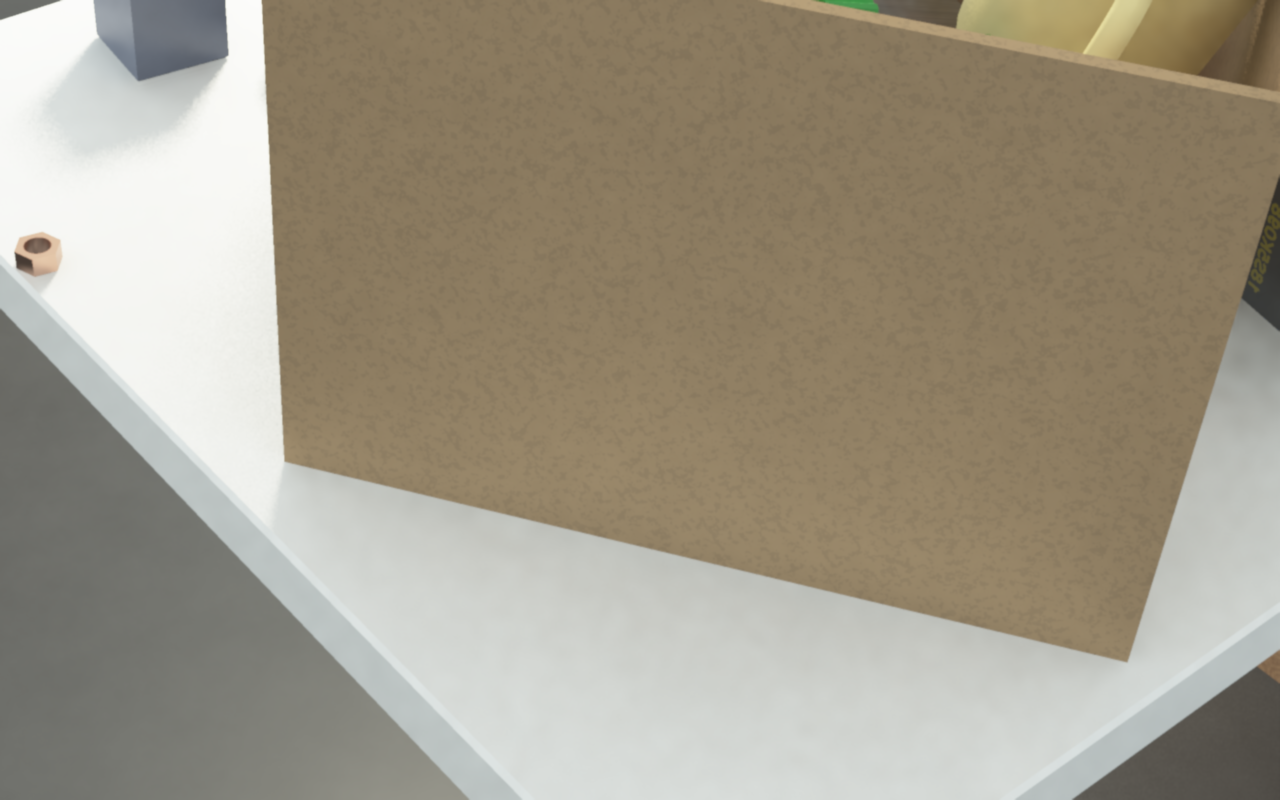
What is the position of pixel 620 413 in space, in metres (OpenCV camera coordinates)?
(-0.006, 0.004, 0.727)

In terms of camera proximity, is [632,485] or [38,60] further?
[38,60]

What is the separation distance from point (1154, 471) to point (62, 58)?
20.92 inches

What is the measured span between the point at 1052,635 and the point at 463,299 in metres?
0.226

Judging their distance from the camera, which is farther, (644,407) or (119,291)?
(119,291)

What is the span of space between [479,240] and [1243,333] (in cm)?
34.3

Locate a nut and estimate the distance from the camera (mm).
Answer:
[38, 254], 850 mm

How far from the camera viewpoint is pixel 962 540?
723 mm

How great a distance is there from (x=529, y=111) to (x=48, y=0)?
1.627 meters

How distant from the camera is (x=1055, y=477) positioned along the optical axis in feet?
2.283

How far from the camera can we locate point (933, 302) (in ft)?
2.185

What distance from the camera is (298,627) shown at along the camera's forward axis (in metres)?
1.556

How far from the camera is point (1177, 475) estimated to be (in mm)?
683

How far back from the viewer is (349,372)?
0.748 meters

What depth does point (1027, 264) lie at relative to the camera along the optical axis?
64.9 cm

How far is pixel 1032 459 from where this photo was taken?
0.694 meters

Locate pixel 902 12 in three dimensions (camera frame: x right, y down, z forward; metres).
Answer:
(0.101, -0.149, 0.848)
